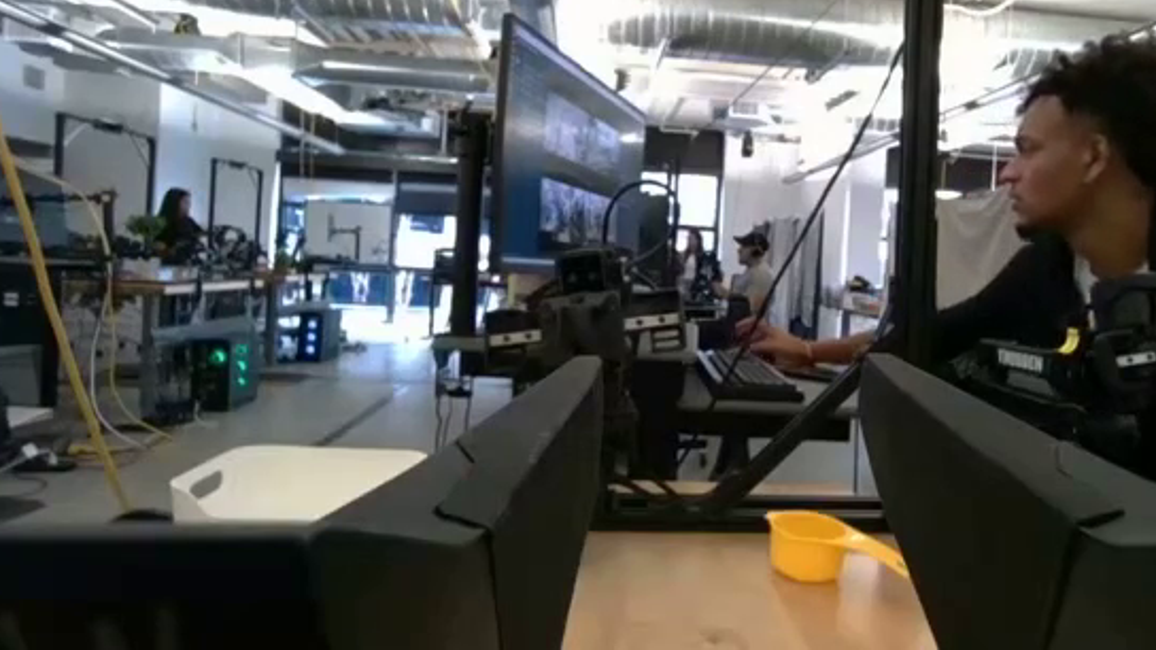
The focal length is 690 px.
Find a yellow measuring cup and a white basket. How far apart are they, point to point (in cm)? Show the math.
Yellow measuring cup: at (814, 540), depth ≈ 64.8 cm
White basket: at (266, 483), depth ≈ 69.1 cm
Offset in the image plane ≈ 54.6 cm
Depth offset = 69.1 - 64.8 = 4.3 cm
Straight-line distance = √(offset in the image plane² + depth offset²) = √(54.6² + 4.3²) = 54.8 cm
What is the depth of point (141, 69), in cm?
443.8
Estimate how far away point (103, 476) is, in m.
3.077
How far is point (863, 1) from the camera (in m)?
4.194
